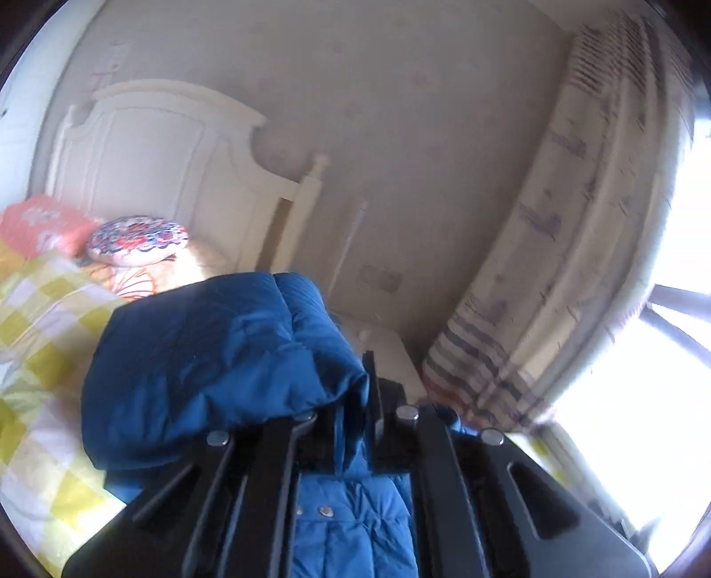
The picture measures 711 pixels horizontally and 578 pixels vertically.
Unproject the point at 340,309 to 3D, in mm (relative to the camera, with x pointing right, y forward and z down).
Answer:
(-58, 1100, 68)

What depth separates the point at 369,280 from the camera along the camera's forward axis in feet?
3.55

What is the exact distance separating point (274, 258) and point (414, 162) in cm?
63.2

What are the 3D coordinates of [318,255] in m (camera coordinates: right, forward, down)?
(-0.137, 1.024, -0.141)

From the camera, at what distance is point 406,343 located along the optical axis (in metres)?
1.20

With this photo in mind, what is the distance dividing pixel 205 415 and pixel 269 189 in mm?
946

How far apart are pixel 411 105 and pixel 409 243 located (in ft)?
1.80

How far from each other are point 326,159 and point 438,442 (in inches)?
37.48

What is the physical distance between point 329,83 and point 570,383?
3.885 ft

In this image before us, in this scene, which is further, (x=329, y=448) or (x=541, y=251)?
(x=541, y=251)

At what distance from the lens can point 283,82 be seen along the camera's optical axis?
2.520 feet

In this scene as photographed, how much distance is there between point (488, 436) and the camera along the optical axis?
6.7 centimetres

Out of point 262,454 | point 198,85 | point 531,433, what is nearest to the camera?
point 262,454

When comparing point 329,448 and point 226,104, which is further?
point 226,104

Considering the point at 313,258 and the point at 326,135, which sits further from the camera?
the point at 313,258

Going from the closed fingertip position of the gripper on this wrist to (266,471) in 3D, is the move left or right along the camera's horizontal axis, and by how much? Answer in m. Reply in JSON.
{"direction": "left", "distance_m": 0.022}

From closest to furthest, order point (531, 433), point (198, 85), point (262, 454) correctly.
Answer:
point (262, 454)
point (531, 433)
point (198, 85)

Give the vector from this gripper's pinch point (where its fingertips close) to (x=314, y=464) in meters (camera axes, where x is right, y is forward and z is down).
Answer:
(-0.012, -0.061, 0.017)

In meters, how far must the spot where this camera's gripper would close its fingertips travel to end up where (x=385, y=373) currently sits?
0.73

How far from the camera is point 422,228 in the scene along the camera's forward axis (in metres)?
1.01

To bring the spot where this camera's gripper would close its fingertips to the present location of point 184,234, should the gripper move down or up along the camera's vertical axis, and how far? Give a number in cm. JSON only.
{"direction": "up", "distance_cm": 22.4}

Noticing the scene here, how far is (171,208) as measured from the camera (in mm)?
862

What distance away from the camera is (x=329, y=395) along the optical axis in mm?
89

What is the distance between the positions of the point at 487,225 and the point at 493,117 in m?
0.47

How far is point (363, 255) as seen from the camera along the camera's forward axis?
1041 millimetres

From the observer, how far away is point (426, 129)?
34.31 inches

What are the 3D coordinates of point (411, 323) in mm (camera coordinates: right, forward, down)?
(247, 1164, 133)
